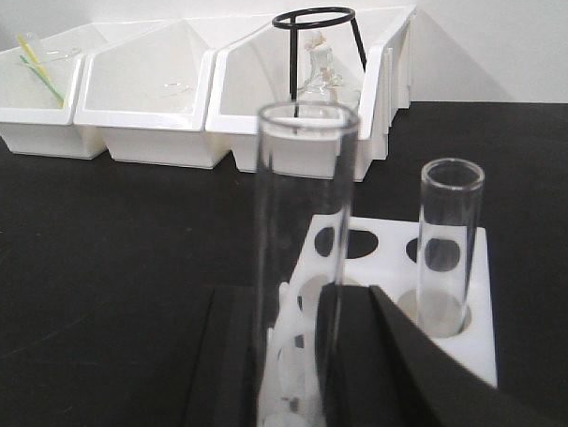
1. Could you estimate how far the surface at column 408, row 88 is from the camera?
roughly 0.542 m
2. Depth check: which is nearer the camera, the surface at column 313, row 155 or the surface at column 131, row 208?
the surface at column 313, row 155
3. Camera distance of the surface at column 294, row 144?
roughly 0.089 m
4. What's the camera-distance offset of the surface at column 43, row 167 beyond the surface at column 127, row 369?
roughly 0.265 m
5. Tell me the distance from the viewpoint to the surface at column 105, row 294.
roughly 0.333 m
